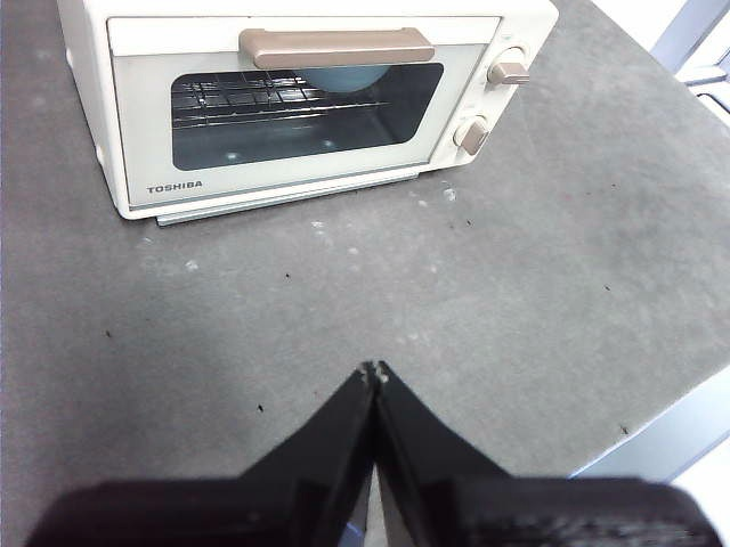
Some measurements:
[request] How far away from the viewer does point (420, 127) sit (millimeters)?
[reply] Somewhere near 493mm.
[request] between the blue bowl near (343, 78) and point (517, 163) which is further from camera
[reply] My answer is point (517, 163).
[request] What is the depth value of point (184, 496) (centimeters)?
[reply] It's 6cm away.
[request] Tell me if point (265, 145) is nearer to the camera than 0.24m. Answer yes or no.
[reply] No.
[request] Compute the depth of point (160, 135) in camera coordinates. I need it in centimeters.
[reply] 36cm, roughly.
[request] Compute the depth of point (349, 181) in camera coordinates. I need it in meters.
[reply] 0.51m.
